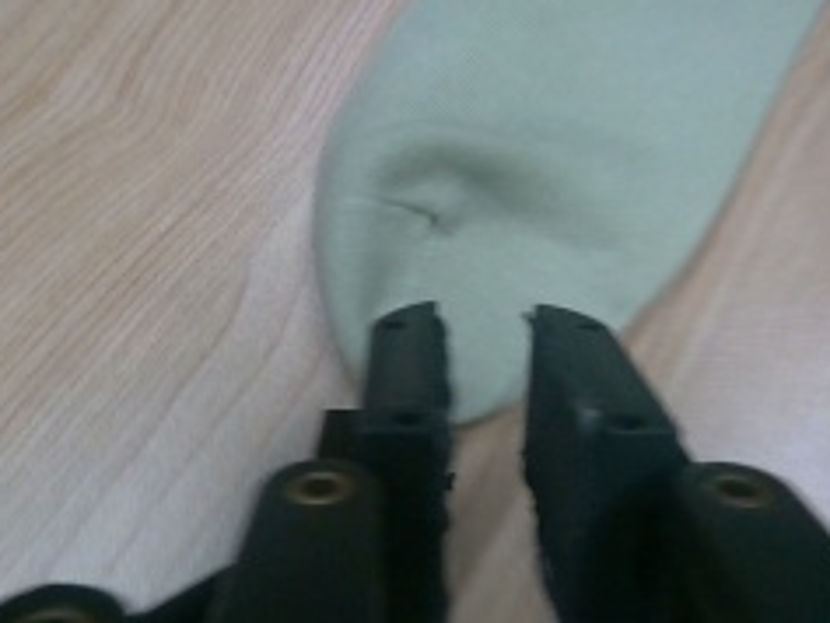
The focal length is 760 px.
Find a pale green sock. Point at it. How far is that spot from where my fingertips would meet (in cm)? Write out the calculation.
Where the fingertips would meet: at (478, 397), depth: about 11.4 cm
Pale green sock: at (558, 103), depth: about 14.6 cm
Forward = object depth - fingertip depth = 14.6 - 11.4 = 3.2 cm
Right of the fingertips: about 1.8 cm
Down from the fingertips: about -5.4 cm
Straight-line distance = sqrt(forward^2 + right^2 + down^2) = sqrt(3.2^2 + 1.8^2 + (-5.4)^2) = 6.5 cm
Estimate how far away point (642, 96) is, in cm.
14.7
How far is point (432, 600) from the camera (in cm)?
8.2
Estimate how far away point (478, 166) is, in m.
0.138
